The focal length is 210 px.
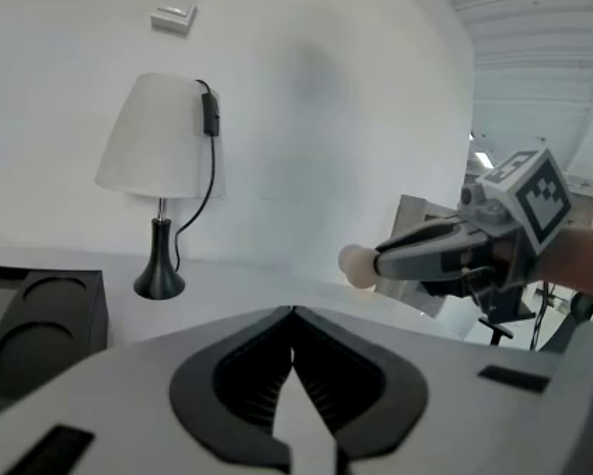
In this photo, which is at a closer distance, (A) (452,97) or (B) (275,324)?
(B) (275,324)

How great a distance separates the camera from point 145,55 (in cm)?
29.2

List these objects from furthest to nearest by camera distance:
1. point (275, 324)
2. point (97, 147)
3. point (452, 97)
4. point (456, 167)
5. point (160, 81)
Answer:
point (456, 167) → point (452, 97) → point (97, 147) → point (160, 81) → point (275, 324)

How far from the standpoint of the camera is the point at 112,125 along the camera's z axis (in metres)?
0.320

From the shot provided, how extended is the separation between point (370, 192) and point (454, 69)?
4.043 feet

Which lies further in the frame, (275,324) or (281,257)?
(281,257)

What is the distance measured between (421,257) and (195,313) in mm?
345

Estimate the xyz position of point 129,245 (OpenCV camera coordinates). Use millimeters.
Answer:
(-394, 32, 427)

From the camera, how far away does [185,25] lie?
28.6 centimetres

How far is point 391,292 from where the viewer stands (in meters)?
0.981

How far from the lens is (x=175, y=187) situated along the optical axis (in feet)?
0.789

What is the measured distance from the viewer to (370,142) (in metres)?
0.716

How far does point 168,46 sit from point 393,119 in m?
0.827

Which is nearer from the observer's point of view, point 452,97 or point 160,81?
point 160,81

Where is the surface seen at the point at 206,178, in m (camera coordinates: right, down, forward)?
(-0.125, -0.080, 0.271)

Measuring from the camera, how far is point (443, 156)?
1.094m

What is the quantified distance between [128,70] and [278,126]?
392 mm

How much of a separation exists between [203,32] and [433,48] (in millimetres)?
1239

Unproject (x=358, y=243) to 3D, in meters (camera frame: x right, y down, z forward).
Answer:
(0.252, 0.026, 0.854)

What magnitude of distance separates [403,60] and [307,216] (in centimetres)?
82.8

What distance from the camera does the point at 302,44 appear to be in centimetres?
45.6

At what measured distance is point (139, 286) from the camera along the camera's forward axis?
33.4 cm

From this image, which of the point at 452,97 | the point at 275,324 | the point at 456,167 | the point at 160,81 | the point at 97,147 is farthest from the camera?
the point at 456,167
